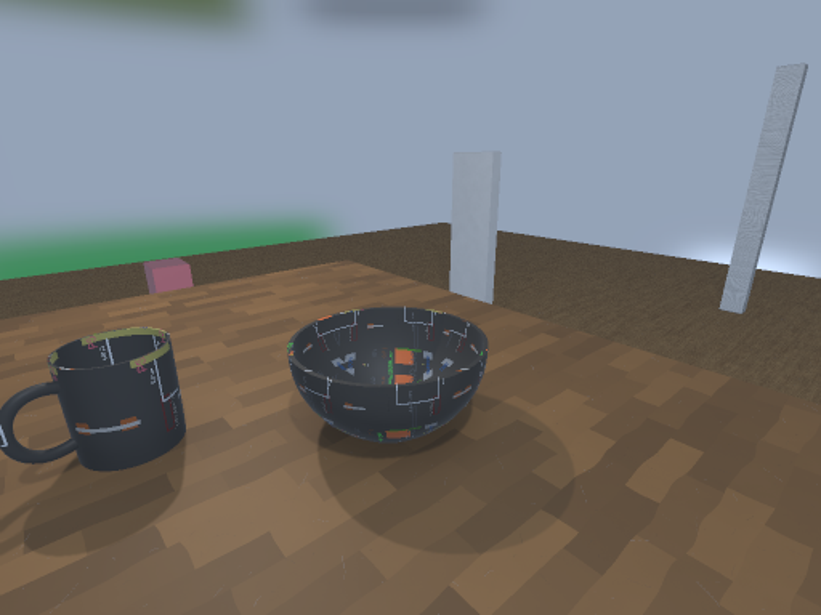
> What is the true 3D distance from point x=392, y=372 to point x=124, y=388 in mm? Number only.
245
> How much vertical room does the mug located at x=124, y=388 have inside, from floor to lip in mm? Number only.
83
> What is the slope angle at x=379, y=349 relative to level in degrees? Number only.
60
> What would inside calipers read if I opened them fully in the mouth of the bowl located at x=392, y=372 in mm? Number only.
172
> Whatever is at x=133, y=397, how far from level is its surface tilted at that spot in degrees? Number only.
89
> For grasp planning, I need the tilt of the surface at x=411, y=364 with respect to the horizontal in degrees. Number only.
50
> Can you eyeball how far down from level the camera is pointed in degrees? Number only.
19
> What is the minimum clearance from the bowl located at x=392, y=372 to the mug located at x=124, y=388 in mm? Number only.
97
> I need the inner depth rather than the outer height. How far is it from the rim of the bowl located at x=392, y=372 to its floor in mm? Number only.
78
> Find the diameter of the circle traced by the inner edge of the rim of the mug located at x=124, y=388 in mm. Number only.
81
